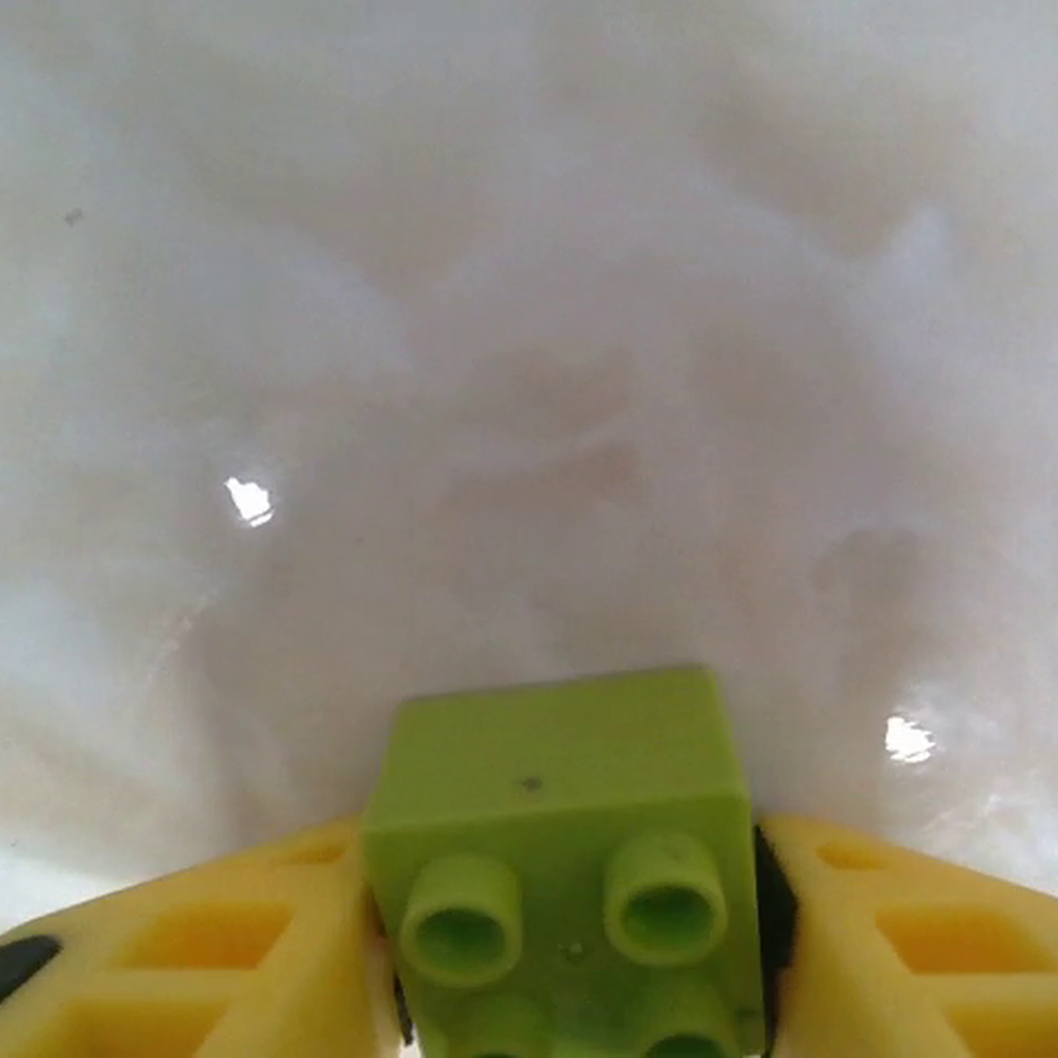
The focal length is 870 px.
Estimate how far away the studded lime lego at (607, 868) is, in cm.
7.2
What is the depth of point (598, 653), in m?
0.09
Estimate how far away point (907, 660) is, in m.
0.09
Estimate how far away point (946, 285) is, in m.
0.07
